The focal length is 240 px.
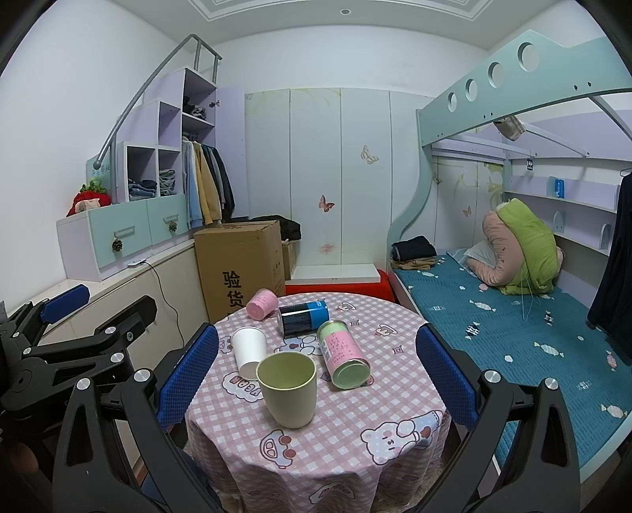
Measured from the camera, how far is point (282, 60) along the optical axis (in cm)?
155.3

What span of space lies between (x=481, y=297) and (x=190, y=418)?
4.825ft

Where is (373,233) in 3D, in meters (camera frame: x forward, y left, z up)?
(1.922, -0.465, 0.187)

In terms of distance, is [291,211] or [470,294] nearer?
[470,294]

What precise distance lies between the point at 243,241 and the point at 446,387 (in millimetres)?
1237

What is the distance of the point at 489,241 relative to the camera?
1379 millimetres

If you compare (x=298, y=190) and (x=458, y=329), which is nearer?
(x=458, y=329)

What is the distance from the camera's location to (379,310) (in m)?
0.635

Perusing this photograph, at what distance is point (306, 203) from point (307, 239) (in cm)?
28.9

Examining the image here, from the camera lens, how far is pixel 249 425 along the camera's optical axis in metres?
0.296

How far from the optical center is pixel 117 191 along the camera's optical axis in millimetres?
826

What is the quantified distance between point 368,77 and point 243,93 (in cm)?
102.2

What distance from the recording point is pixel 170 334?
3.350 ft

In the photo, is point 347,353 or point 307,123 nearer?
point 347,353

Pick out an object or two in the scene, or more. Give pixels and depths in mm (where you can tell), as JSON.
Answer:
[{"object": "round table", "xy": [347, 446], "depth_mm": 258}, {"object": "pale green cup", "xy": [288, 388]}, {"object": "pink cup", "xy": [262, 302], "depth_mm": 609}, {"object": "white paper cup", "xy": [249, 351], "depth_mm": 401}]

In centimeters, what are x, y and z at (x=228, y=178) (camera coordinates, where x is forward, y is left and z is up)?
(177.2, 68.2, 61.2)

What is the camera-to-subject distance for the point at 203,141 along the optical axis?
1.679 meters

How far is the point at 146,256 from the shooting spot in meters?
1.005
